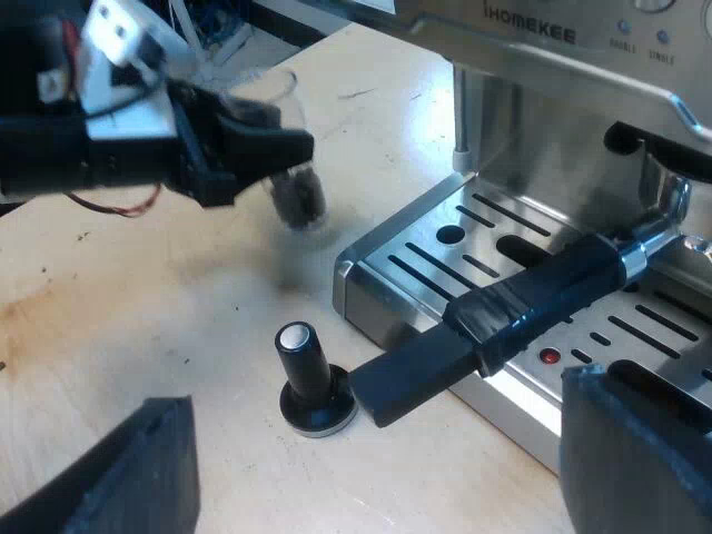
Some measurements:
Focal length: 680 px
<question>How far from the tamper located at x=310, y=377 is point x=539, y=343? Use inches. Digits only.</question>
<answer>5.2</answer>
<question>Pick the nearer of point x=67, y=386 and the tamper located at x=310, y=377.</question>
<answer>tamper located at x=310, y=377</answer>
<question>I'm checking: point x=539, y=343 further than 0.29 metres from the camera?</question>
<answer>yes</answer>
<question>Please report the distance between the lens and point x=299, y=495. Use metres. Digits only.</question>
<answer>0.399</answer>
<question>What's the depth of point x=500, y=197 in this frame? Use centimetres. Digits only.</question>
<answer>46.5</answer>
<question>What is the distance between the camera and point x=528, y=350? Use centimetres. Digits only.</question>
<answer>37.3</answer>
